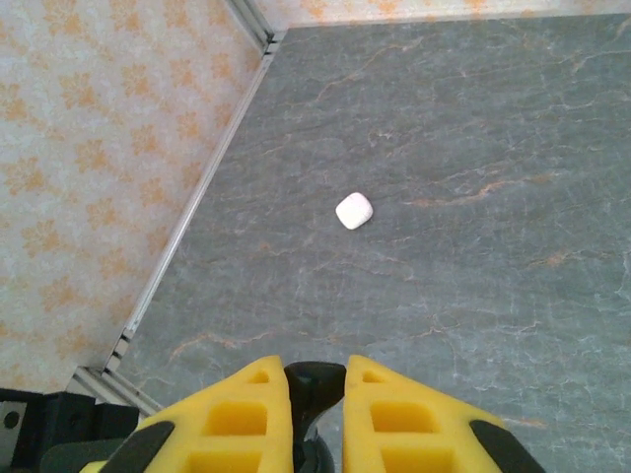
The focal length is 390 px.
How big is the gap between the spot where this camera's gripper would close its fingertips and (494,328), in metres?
0.378

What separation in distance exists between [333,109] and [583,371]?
1.588 ft

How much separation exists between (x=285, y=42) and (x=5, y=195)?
0.535 m

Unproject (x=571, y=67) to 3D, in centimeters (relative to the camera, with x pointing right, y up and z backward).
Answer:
(32.2, 21.2, -48.7)

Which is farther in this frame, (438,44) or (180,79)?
(180,79)

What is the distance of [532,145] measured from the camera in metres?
0.471

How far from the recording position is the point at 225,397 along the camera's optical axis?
0.235ft

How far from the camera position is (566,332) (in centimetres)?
38.5

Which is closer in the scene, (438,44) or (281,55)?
(438,44)

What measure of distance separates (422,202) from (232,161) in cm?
35.3

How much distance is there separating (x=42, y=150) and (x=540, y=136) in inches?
26.32

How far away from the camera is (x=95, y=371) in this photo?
26.01 inches

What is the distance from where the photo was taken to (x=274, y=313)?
53.4cm

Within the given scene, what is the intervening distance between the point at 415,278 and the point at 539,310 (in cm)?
13.6

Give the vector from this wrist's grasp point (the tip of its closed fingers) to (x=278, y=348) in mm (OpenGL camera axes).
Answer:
(-55, -118, -419)

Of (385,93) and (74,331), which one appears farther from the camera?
(74,331)

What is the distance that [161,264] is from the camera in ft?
2.222

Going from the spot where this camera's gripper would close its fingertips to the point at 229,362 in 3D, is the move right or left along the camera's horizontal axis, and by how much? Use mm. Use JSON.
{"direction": "left", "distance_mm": 126}

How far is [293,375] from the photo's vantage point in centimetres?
8.2

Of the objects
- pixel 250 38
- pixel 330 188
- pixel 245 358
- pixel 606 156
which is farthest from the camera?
pixel 250 38

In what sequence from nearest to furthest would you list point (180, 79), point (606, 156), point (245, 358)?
point (606, 156), point (245, 358), point (180, 79)

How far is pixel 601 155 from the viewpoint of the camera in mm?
434

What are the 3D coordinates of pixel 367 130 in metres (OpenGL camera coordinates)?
(0.073, 0.156, -0.586)

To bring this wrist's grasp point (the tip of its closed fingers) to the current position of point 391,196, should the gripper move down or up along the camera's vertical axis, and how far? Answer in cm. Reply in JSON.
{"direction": "up", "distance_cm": 8.5}

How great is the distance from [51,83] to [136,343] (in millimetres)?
405

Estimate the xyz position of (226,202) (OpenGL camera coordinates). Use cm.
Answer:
(-15.8, 5.2, -65.3)

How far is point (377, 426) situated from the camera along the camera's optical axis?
2.70 inches
